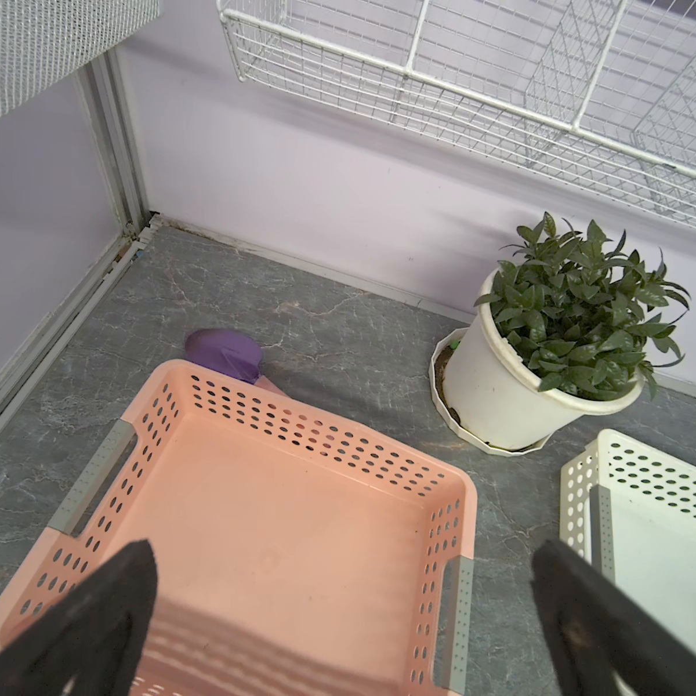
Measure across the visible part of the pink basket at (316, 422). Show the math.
Real span ≈ 30.1 cm
Edge pixels: (62, 501), (469, 617)
Apparent span = √((469 − 62)² + (617 − 501)²) = 423 px
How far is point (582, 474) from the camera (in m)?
0.408
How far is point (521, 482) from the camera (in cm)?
44.4
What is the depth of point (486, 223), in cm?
49.4
